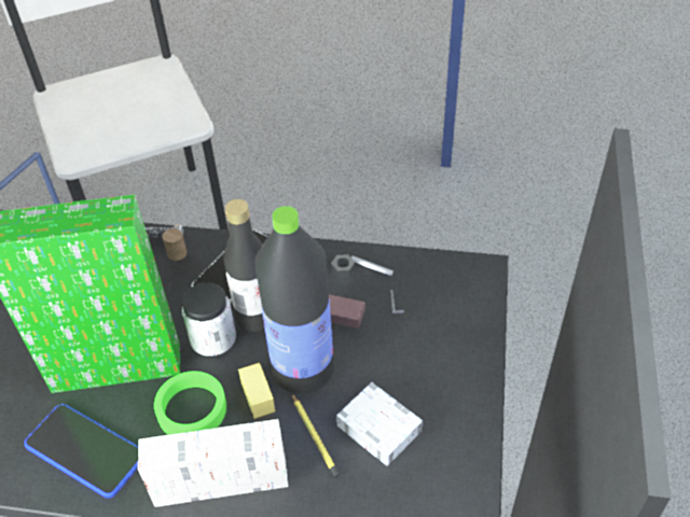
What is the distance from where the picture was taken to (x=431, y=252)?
4.413ft

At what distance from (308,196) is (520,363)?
91.1 centimetres

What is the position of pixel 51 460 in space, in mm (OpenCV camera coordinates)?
(-388, 267, 1109)

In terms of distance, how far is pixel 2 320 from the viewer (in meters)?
1.279

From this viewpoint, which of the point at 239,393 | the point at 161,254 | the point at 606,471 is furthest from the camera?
the point at 161,254

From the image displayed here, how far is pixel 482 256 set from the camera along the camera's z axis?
1.336 m

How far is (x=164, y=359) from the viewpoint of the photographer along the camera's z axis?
1169 mm

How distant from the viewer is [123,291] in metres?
1.053

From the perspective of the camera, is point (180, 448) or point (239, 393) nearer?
point (180, 448)

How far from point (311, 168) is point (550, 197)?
807 millimetres

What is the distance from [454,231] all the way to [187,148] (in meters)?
0.931

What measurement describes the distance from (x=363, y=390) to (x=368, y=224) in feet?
5.181

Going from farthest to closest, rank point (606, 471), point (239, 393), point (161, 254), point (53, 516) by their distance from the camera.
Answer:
point (161, 254) → point (239, 393) → point (53, 516) → point (606, 471)

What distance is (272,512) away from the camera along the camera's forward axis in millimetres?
1060

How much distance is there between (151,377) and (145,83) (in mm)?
1476

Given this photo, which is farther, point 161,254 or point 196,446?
point 161,254

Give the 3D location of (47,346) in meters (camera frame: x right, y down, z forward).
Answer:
(-0.393, 0.116, 1.111)

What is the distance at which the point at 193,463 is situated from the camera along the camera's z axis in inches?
39.52

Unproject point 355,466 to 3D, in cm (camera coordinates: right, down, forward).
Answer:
(1.3, 27.3, 109.8)

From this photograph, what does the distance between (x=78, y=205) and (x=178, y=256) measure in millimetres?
353

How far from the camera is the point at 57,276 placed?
1.016m

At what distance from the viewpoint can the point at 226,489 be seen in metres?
1.063
